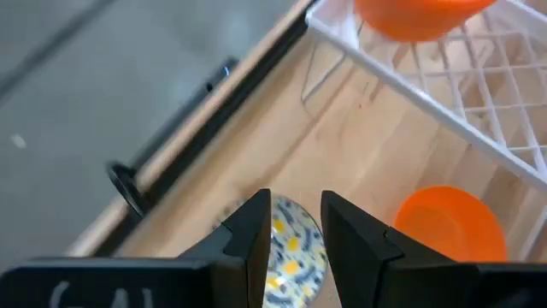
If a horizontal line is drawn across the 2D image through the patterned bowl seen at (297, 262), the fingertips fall above it.
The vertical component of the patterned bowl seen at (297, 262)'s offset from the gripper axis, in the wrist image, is 17.0 cm down.
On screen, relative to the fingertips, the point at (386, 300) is lower.
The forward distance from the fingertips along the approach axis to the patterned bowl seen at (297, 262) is 16.4 cm.
